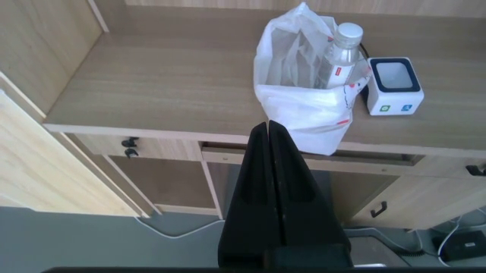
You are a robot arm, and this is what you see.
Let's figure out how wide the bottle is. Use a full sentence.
The span of the bottle from edge to edge is 5.3 centimetres.
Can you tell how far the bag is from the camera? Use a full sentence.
The distance from the camera to the bag comes out to 40.8 centimetres.
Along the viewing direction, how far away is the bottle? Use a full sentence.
The image puts the bottle at a depth of 36.5 centimetres.
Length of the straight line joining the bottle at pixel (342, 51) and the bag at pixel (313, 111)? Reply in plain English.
Straight-line distance, the bottle at pixel (342, 51) to the bag at pixel (313, 111): 9.8 centimetres.
